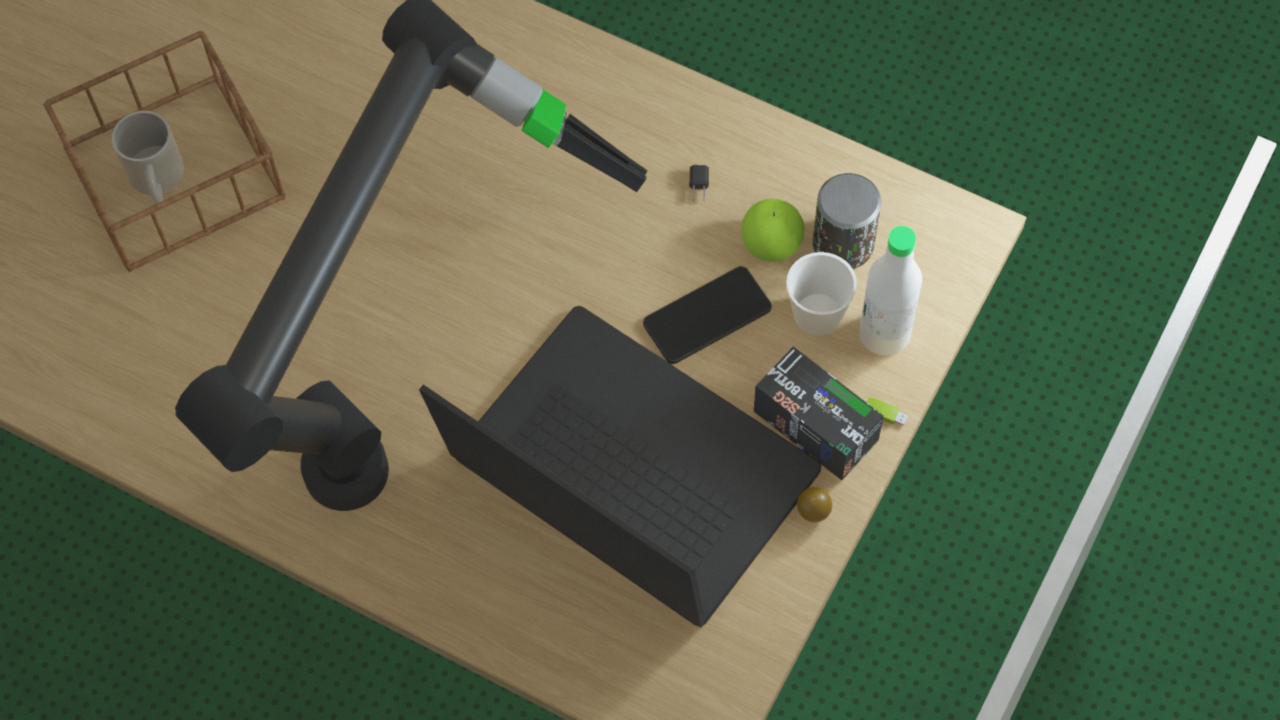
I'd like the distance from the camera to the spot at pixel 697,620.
8.1ft
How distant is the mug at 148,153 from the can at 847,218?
2.8ft
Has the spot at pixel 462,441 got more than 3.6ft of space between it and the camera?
yes
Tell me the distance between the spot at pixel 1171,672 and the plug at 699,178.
4.0ft
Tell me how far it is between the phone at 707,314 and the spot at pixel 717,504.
0.8ft
